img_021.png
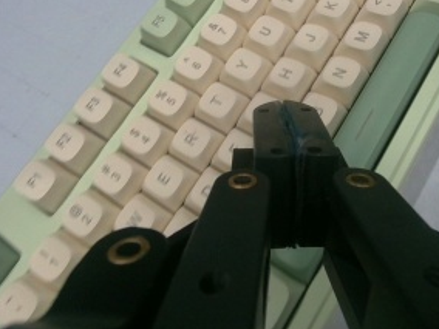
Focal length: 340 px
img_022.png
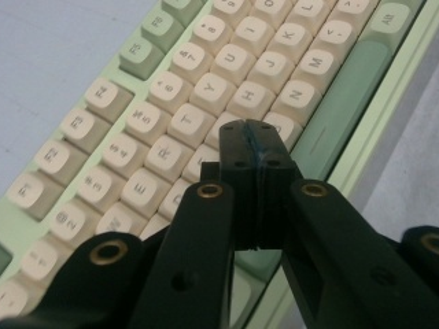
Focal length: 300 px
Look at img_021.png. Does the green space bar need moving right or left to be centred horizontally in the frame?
left
